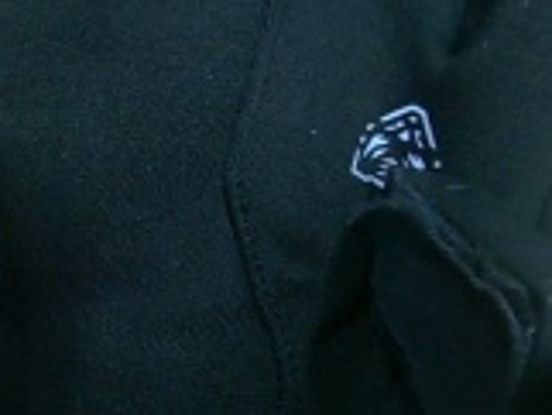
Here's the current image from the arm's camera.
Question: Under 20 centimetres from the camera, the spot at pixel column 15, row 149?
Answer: Yes

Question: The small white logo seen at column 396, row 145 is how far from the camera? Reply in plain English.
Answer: From where the picture was taken, the small white logo seen at column 396, row 145 is about 10.7 centimetres away.

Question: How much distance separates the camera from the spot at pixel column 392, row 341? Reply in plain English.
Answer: The estimated depth of the spot at pixel column 392, row 341 from the camera is 10.1 centimetres.

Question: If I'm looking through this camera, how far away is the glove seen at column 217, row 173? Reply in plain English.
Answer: Relative to the camera, the glove seen at column 217, row 173 sits at a depth of 9.7 centimetres.

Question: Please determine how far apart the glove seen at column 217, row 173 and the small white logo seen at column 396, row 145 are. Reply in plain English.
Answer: Straight-line distance, the glove seen at column 217, row 173 to the small white logo seen at column 396, row 145: 2.6 centimetres.

